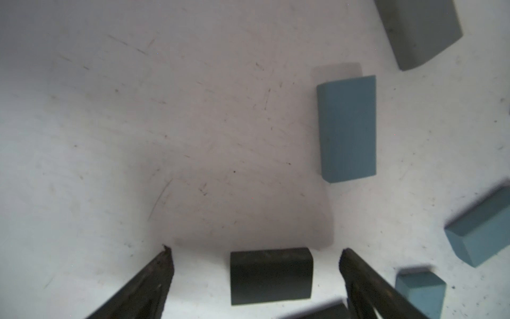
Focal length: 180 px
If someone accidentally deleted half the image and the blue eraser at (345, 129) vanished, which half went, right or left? Right.
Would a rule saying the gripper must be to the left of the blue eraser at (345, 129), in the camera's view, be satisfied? Yes.
